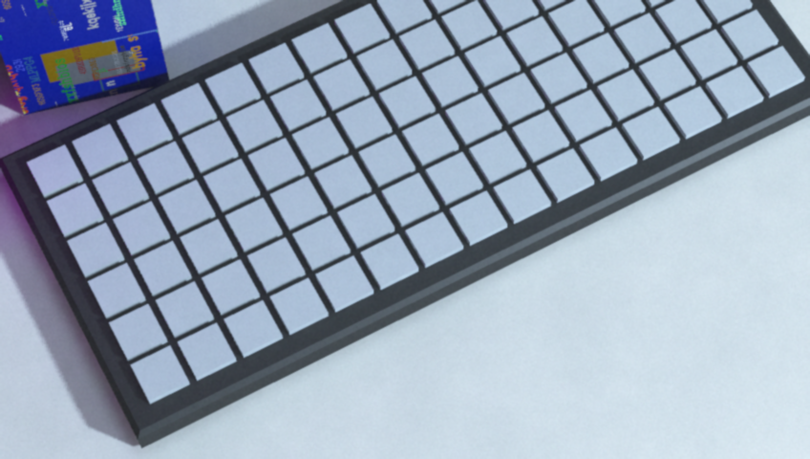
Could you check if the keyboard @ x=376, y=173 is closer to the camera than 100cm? Yep
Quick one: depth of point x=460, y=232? Roughly 76.2cm
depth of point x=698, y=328 Roughly 75.8cm
